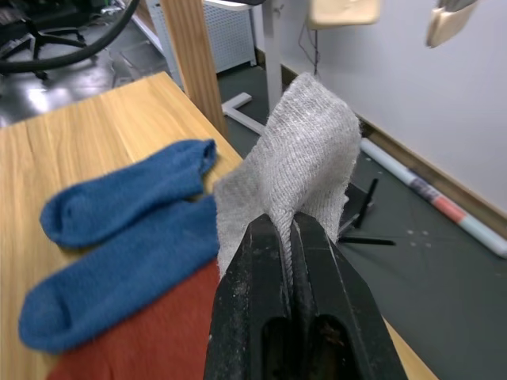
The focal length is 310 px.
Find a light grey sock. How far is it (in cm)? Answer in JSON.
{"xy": [306, 150], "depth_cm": 9.5}
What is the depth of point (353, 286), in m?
0.065
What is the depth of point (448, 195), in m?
1.011
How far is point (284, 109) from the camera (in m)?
0.102
